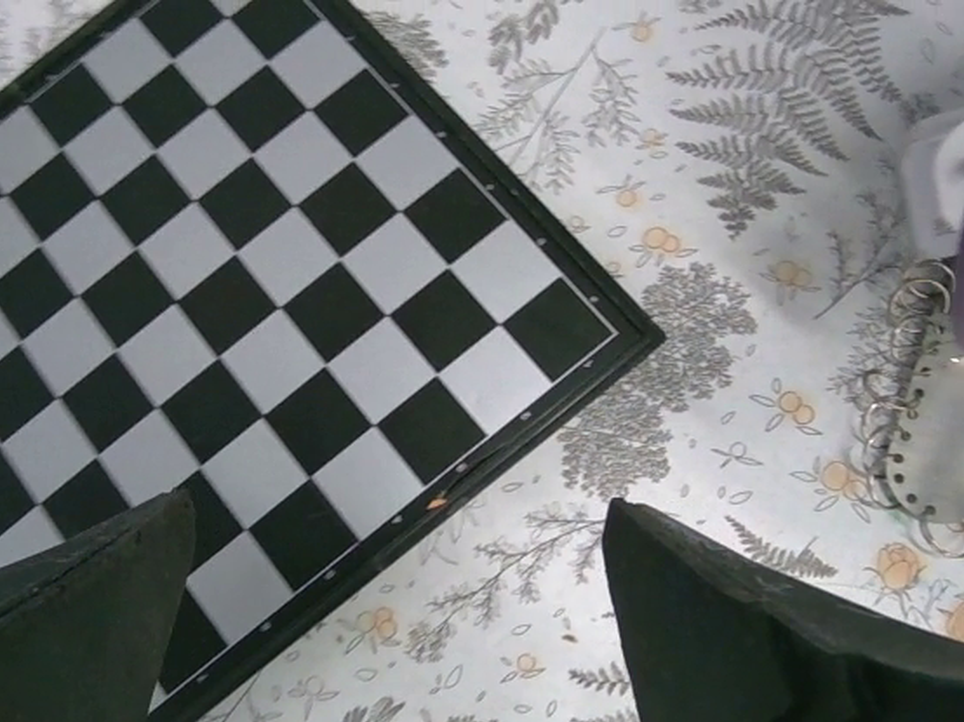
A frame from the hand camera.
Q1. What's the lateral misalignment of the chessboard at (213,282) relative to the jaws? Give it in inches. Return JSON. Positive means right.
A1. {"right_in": -3.4}

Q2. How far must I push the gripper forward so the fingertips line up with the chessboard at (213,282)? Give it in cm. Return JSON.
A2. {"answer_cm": 19.5}

